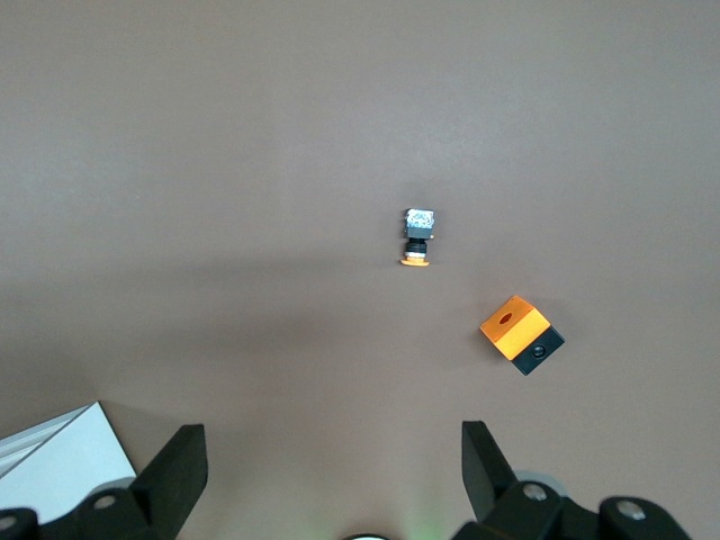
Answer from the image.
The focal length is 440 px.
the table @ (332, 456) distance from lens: 27.0 inches
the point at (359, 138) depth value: 23.4 inches
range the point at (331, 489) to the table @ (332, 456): 2.4 inches
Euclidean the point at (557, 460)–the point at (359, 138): 23.0 inches
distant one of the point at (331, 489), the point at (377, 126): The point at (331, 489)
